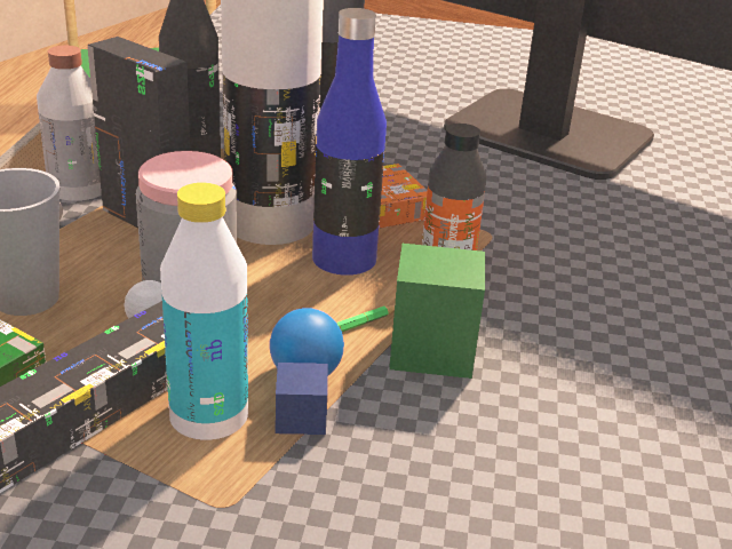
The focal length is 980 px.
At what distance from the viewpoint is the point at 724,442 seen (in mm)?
722

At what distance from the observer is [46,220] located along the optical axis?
2.519 feet

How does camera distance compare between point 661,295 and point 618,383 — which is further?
point 661,295

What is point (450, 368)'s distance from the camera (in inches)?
30.15

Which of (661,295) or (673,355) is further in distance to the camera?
(661,295)

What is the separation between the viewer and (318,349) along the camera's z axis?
0.719 metres

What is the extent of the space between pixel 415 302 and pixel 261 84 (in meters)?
0.248

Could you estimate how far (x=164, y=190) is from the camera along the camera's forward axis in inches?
30.07

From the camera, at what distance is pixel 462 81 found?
1326 millimetres

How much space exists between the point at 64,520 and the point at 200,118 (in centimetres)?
51.0

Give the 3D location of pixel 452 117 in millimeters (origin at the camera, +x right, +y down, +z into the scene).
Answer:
(105, -192, 1193)

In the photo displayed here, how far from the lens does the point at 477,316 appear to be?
2.420 ft

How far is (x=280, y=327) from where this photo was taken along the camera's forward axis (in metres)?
0.729

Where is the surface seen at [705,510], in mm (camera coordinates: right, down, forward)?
(229, 160, 661)

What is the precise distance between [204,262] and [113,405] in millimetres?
144

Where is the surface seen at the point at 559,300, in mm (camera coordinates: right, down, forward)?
(173, 23, 874)

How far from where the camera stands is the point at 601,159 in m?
1.113

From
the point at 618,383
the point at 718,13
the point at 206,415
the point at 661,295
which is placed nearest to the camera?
the point at 206,415

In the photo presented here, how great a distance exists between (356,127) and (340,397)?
22.8 cm

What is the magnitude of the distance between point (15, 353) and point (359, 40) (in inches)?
14.15

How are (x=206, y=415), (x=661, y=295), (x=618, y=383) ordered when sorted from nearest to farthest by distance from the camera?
(x=206, y=415) < (x=618, y=383) < (x=661, y=295)

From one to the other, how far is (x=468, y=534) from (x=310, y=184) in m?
0.401
